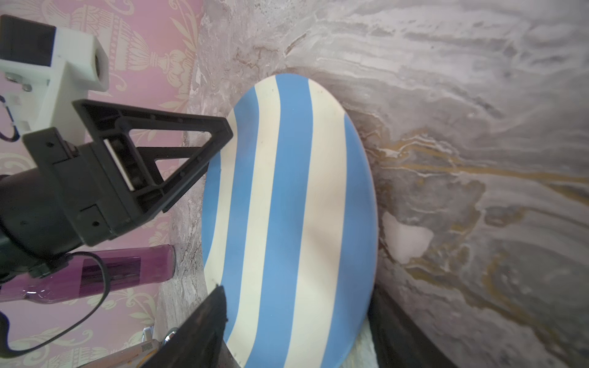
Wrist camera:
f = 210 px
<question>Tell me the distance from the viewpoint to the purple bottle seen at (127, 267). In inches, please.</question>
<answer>Depth: 11.6 inches.</answer>
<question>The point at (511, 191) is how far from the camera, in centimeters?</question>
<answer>Approximately 6.8 centimeters.</answer>
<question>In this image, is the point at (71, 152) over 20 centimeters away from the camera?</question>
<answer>No</answer>
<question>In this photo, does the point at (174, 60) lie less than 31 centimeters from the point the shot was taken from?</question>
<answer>No</answer>
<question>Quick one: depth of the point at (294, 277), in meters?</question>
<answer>Depth: 0.131 meters.</answer>
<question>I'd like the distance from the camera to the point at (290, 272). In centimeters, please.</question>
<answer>Close to 13.4 centimeters.</answer>
